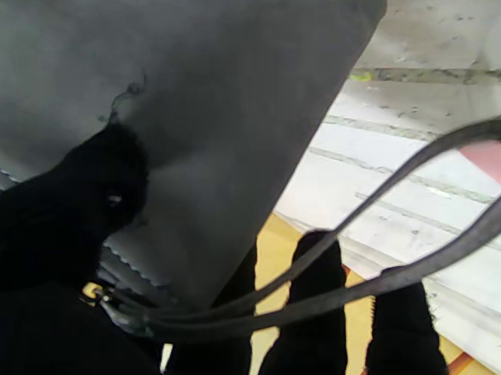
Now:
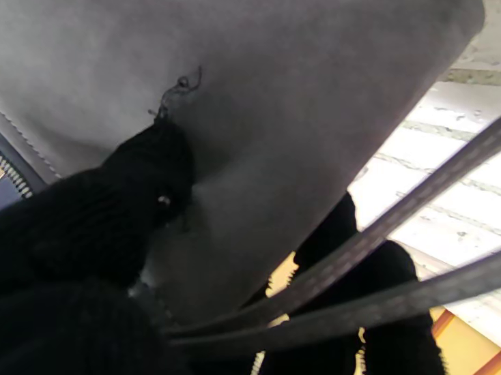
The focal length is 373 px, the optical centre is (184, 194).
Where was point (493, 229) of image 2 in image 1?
[441, 225]
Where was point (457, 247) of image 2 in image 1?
[412, 245]
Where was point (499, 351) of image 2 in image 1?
[461, 353]
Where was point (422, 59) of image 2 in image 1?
[347, 50]
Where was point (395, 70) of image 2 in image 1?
[323, 59]
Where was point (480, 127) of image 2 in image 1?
[418, 124]
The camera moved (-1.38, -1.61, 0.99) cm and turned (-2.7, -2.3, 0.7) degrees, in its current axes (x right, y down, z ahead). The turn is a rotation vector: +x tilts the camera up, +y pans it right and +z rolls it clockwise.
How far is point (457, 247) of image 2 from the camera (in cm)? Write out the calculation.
Same point in image 1: (412, 245)
Lens distortion: small
With the camera's turn undone = (412, 245) rotated by (2.7, 2.3, -0.7) degrees = (432, 225)
Parallax in x = 432 - 457 = -25 px
Pixels from centre = 432 - 184 = 248 px
Depth = (focal length * move right - pixels from centre * move ahead) / parallax = (373 * (-1.38) - 248 * 0.99) / (-25) = (-514.74 - 245.52) / (-25) = -760.26 / (-25) = 30.4 cm
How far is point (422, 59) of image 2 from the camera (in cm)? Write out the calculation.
Same point in image 1: (347, 50)
Lens distortion: small
With the camera's turn undone = (347, 50) rotated by (2.7, 2.3, -0.7) degrees = (367, 24)
Parallax in x = 367 - 422 = -55 px
Pixels from centre = 367 - 184 = 183 px
Depth = (focal length * move right - pixels from centre * move ahead) / parallax = (373 * (-1.38) - 183 * 0.99) / (-55) = (-514.74 - 181.17) / (-55) = -695.91 / (-55) = 12.7 cm
